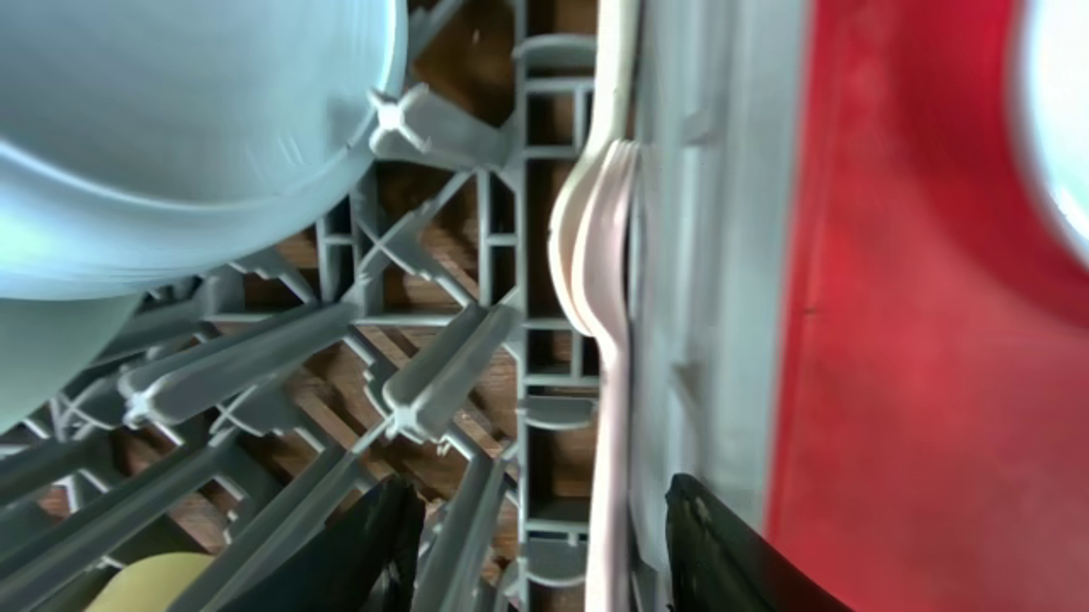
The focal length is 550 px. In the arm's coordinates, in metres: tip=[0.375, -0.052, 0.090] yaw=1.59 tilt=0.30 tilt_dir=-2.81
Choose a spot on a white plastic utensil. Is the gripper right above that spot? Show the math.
White plastic utensil: at (599, 300)
Spot straight below the gripper: (568, 367)
Error right in the picture ≈ 0.009 m
Error up in the picture ≈ 0.025 m
Picture right, in the arm's axes = (cos(yaw), sin(yaw)) = (cos(1.59), sin(1.59)) = (-0.019, 1.000)
Picture up, in the arm's axes = (-sin(yaw), cos(yaw)) = (-1.000, -0.019)
Move = error right * picture right + error up * picture up = 0.009 * (-0.019, 1.000) + 0.025 * (-1.000, -0.019) = (-0.025, 0.009) m
Target = tip + move = (0.375, -0.052) + (-0.025, 0.009) = (0.350, -0.043) m
Distance to move = sqrt((-0.025)^2 + 0.009^2) = 0.027 m
Lined up (within 0.02 m)? 0.027 >= 0.02, so no
